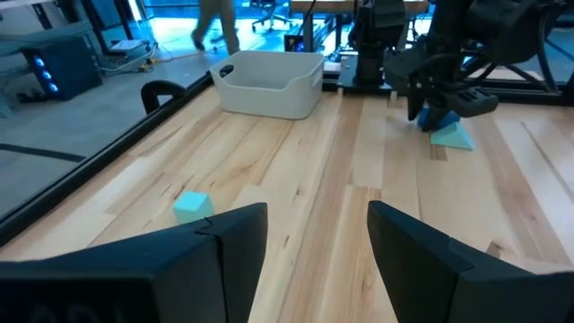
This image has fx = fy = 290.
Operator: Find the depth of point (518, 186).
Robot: 14.4 inches.
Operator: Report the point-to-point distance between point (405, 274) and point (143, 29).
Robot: 195.2 inches.
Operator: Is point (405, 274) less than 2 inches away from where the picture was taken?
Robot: No.
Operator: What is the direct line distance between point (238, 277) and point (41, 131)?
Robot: 117.3 inches.
